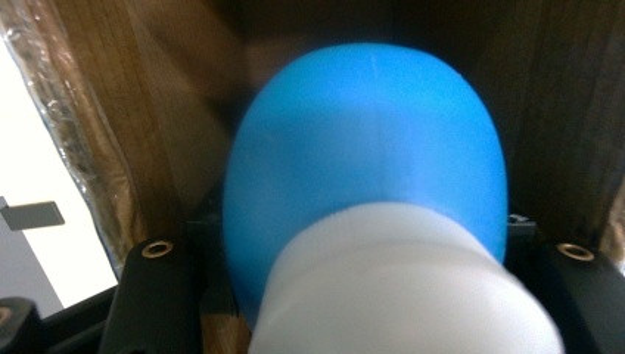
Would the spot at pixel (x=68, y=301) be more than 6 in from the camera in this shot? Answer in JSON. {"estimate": true}
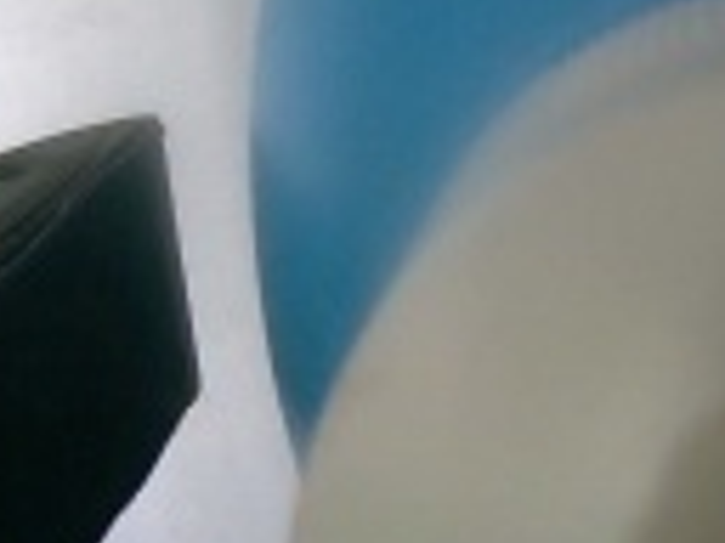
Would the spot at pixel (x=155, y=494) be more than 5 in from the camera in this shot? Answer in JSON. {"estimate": true}
